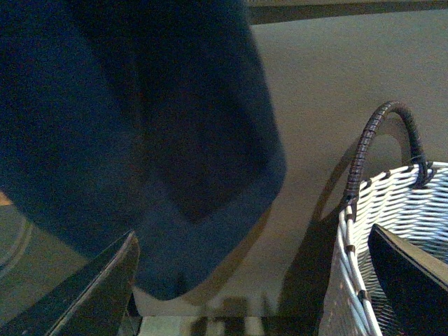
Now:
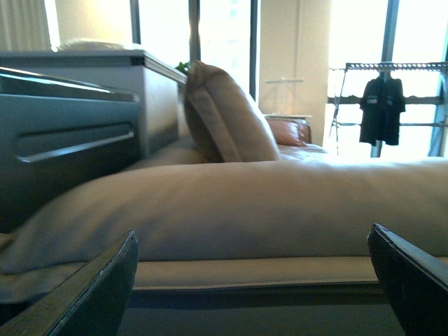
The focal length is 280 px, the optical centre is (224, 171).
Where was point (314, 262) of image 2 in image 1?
out of view
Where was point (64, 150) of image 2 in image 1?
out of view
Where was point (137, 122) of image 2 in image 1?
out of view
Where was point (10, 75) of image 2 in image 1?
out of view
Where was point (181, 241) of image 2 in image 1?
out of view
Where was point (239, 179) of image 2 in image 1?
out of view
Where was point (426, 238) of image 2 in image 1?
out of view
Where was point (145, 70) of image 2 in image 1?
out of view
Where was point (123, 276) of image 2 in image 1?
on the gripper
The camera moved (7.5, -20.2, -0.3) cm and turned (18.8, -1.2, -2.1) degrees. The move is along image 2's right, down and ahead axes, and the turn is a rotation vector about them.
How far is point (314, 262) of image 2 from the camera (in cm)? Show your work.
Same point in image 1: out of view, so can't triangulate
Depth by eye ≈ 28.8 cm
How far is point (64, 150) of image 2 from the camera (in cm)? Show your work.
Same point in image 1: out of view, so can't triangulate
Depth by eye ≈ 40.7 cm
